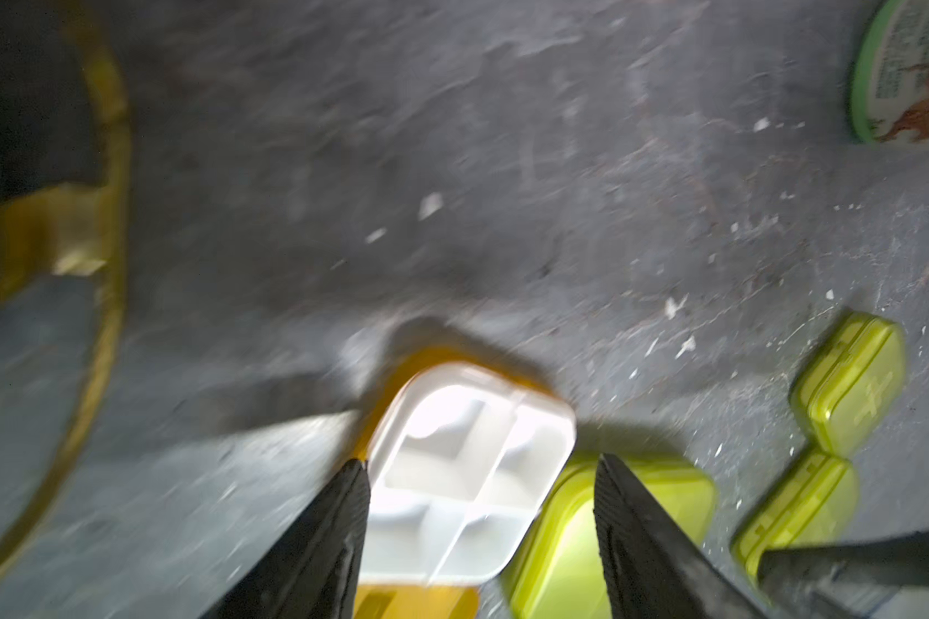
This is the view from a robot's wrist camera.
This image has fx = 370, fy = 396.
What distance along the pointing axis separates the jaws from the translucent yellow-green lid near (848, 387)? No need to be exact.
9 cm
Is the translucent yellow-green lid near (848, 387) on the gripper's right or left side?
right
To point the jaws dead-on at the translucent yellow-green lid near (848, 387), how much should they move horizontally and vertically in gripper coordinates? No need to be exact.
right 20 cm, down 5 cm
